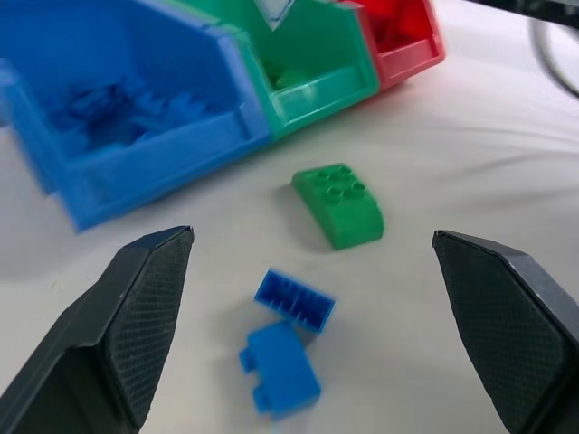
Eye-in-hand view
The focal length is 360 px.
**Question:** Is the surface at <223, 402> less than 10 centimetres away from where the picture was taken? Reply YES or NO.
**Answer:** NO

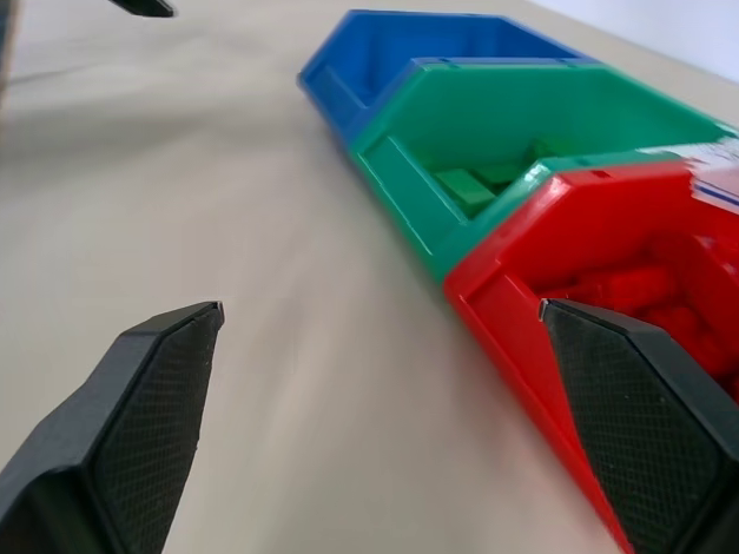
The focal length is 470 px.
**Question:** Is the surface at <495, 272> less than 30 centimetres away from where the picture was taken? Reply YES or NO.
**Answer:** YES

